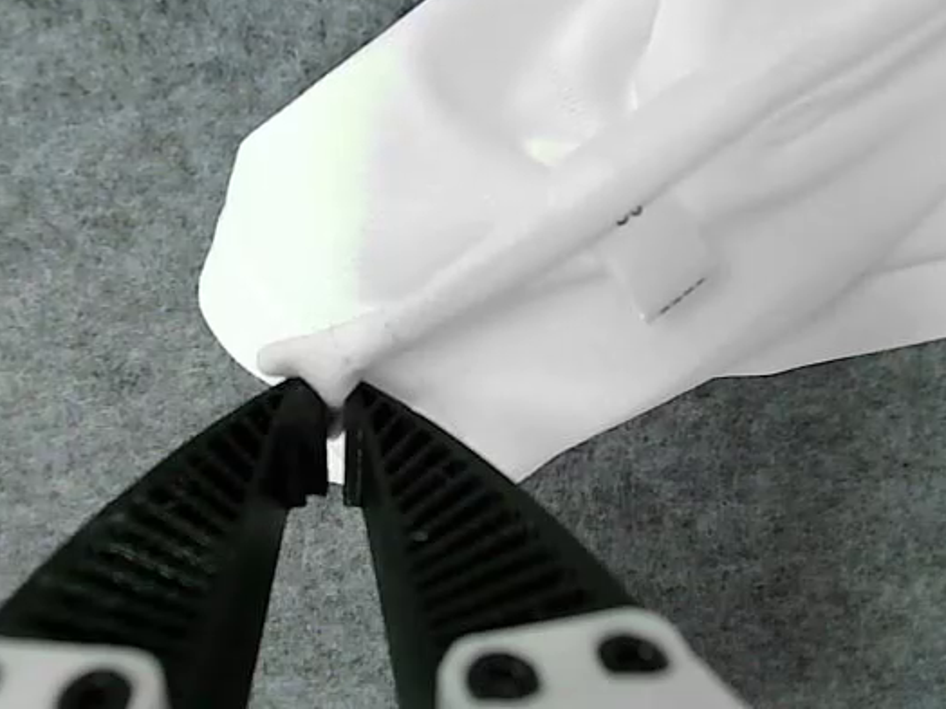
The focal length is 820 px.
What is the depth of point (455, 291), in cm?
14.9
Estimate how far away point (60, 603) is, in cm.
8.1
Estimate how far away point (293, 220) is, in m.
0.157
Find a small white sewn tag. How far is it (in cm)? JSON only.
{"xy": [656, 253], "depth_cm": 15.0}
